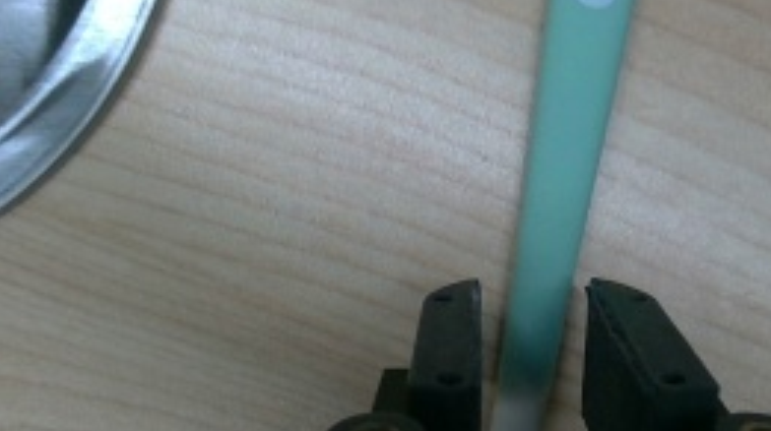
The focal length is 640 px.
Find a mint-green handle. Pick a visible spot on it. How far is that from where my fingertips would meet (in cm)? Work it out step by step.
Where the fingertips would meet: pixel (530, 340), depth ≈ 11.2 cm
Mint-green handle: pixel (583, 33), depth ≈ 10.7 cm
Forward = object depth − fingertip depth = 10.7 − 11.2 = -0.5 cm
Right of the fingertips ≈ 0.9 cm
Down from the fingertips ≈ -5.2 cm
Distance = √(forward² + right² + down²) = √((-0.5)² + 0.9² + (-5.2)²) = 5.3 cm
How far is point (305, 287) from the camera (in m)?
0.117
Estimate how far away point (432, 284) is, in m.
0.118
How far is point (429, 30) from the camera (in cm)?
11.3
